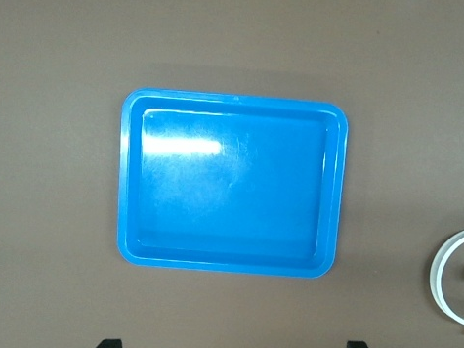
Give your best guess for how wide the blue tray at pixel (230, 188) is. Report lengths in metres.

approximately 0.333m

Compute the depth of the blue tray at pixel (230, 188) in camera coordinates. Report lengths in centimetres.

approximately 59.3cm

